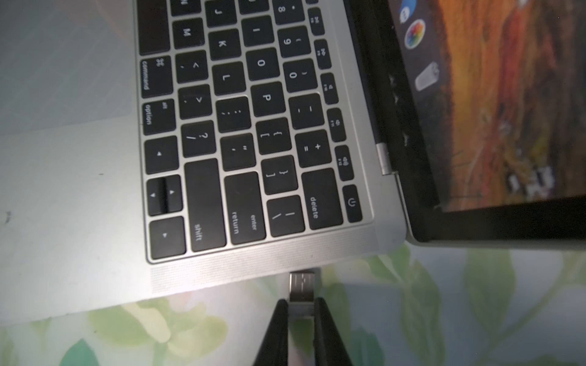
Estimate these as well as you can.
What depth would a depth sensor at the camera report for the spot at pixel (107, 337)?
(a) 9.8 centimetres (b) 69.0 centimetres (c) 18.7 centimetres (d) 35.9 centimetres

(a) 9.8 centimetres

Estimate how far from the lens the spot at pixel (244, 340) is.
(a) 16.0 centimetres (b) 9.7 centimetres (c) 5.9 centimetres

(b) 9.7 centimetres

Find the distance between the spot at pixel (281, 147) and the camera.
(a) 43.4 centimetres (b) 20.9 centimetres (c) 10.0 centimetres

(c) 10.0 centimetres

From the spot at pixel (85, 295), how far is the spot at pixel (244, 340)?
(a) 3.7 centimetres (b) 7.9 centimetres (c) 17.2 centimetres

(b) 7.9 centimetres

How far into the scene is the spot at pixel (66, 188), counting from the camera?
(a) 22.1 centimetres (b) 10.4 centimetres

(b) 10.4 centimetres

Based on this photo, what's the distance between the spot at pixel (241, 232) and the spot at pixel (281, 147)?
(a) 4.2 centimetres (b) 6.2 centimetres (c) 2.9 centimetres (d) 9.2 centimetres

(a) 4.2 centimetres

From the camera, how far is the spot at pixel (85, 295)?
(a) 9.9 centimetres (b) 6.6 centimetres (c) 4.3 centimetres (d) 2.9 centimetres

(a) 9.9 centimetres

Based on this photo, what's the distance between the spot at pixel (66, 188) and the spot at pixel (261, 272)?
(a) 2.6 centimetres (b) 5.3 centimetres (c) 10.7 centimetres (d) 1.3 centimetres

(c) 10.7 centimetres

